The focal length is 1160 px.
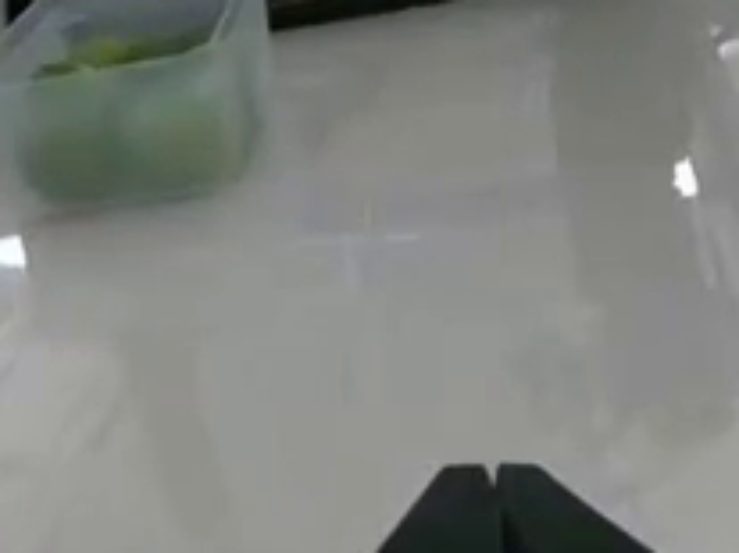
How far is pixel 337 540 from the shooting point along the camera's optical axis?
31.1 cm

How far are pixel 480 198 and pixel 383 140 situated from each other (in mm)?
91

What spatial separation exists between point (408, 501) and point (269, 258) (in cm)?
17.1

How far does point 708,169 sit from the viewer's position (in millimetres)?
449

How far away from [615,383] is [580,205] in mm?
121

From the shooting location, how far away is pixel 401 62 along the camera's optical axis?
0.64 m

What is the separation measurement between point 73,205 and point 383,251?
0.17 m

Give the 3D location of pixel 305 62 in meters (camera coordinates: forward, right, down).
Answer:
(0.679, -0.037, -0.124)

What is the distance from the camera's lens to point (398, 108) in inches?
22.90

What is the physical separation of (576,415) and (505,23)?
0.38 metres

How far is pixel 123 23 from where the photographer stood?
0.68 meters

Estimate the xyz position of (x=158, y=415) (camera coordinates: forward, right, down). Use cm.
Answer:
(38.4, -6.9, 4.6)

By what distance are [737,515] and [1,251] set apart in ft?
1.19

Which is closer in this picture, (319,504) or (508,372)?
(319,504)

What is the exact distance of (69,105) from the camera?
50.8 cm

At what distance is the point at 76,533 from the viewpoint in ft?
1.11

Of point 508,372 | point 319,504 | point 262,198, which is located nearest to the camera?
point 319,504

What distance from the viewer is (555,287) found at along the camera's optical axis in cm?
40.0

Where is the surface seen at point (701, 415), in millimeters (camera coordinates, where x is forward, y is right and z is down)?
(322, 93, 39)

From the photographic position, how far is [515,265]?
0.42 meters

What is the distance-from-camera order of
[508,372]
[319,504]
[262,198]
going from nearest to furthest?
[319,504]
[508,372]
[262,198]

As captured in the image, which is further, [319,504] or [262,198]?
[262,198]
